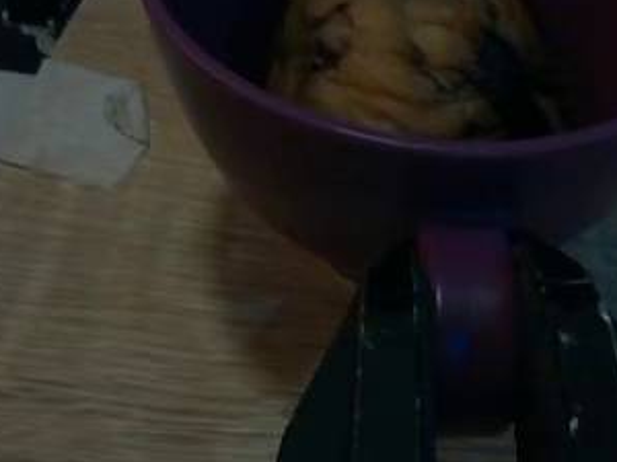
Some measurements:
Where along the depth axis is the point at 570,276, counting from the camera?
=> 89 mm
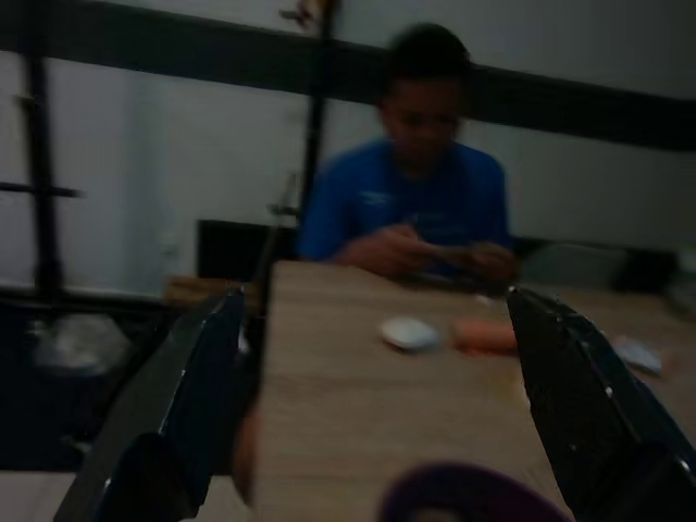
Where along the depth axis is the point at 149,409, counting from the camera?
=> 66 mm
